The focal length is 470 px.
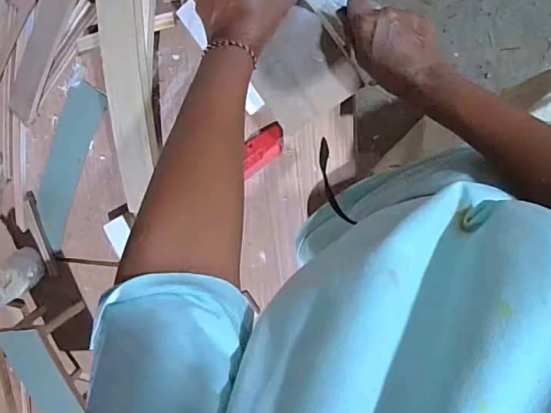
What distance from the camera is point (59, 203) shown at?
0.68 metres

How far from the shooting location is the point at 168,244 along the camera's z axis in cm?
25.2

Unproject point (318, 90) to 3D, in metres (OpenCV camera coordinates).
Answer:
(0.041, -0.116, 0.460)

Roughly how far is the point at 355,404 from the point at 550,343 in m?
0.09

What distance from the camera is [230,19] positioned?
0.37 metres

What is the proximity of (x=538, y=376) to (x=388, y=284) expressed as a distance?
0.08 meters

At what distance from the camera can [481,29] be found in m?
1.05

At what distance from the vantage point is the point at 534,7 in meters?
0.98

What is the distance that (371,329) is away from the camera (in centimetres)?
20.1

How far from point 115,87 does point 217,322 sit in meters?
0.39

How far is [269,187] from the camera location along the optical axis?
0.55 m

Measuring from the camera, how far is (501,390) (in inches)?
6.22

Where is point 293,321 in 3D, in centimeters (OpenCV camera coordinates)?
(0.8, 5.5, 22.3)

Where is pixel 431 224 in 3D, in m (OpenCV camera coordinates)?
(0.087, 0.010, 0.256)

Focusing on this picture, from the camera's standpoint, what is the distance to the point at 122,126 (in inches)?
21.76

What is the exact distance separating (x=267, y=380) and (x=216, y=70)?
0.23m
